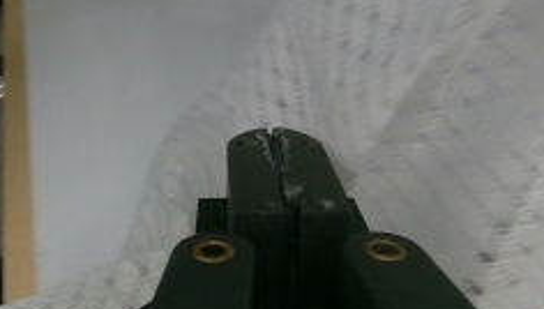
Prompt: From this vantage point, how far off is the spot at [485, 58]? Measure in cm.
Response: Roughly 17.1 cm.

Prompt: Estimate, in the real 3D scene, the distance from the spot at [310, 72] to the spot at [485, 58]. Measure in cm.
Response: Roughly 5.8 cm.

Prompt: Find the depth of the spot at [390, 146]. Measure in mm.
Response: Roughly 166 mm.

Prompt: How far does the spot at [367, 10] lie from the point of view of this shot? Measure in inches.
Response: Roughly 7.3 in.

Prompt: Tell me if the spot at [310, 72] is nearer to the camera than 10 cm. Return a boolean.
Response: False

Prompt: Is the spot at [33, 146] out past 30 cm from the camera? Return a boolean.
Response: False

